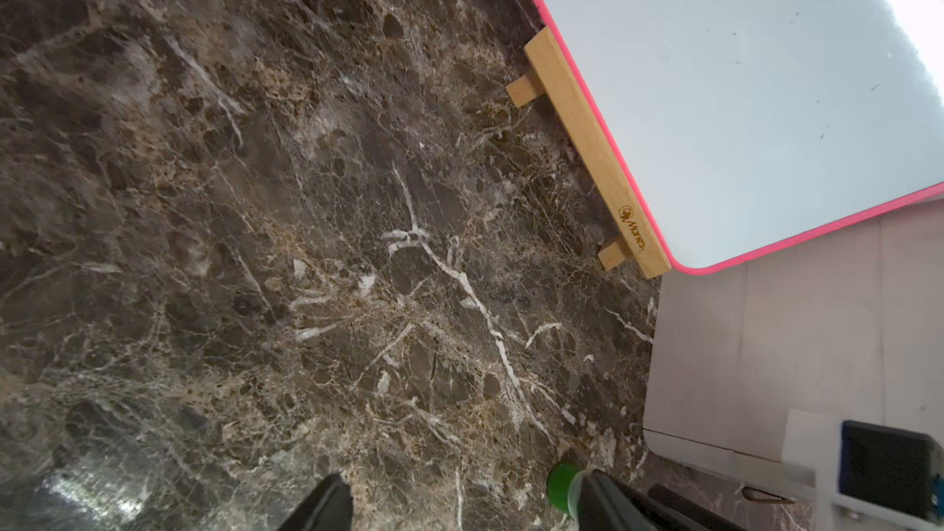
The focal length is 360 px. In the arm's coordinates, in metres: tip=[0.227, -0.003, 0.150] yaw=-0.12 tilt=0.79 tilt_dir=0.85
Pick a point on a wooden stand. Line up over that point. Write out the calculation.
Wooden stand: pixel (550, 79)
Where the gripper would land: (348, 414)
Offset right in the picture ≈ 0.113 m
Offset up in the picture ≈ 0.212 m
Picture right, in the arm's axes = (cos(yaw), sin(yaw)) = (cos(-0.12), sin(-0.12)) = (0.993, -0.120)
Picture up, in the arm's axes = (-sin(yaw), cos(yaw)) = (0.120, 0.993)
Move = offset right × picture right + offset up × picture up = 0.113 × (0.993, -0.120) + 0.212 × (0.120, 0.993) = (0.138, 0.197) m
New position = tip + move = (0.227, -0.003) + (0.138, 0.197) = (0.365, 0.194) m
Distance to move = √(0.138² + 0.197²) = 0.241 m
Lined up before the move (within 0.02 m)? 0.241 ≥ 0.02, so no
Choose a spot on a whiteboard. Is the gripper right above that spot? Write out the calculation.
Whiteboard: pixel (789, 97)
Where the gripper would land: (348, 414)
Offset right in the picture ≈ 0.223 m
Offset up in the picture ≈ 0.180 m
Picture right, in the arm's axes = (cos(yaw), sin(yaw)) = (cos(-0.12), sin(-0.12)) = (0.993, -0.120)
Picture up, in the arm's axes = (-sin(yaw), cos(yaw)) = (0.120, 0.993)
Move = offset right × picture right + offset up × picture up = 0.223 × (0.993, -0.120) + 0.180 × (0.120, 0.993) = (0.243, 0.152) m
New position = tip + move = (0.227, -0.003) + (0.243, 0.152) = (0.470, 0.149) m
Distance to move = √(0.243² + 0.152²) = 0.287 m
Lined up (within 0.02 m)? 0.287 ≥ 0.02, so no
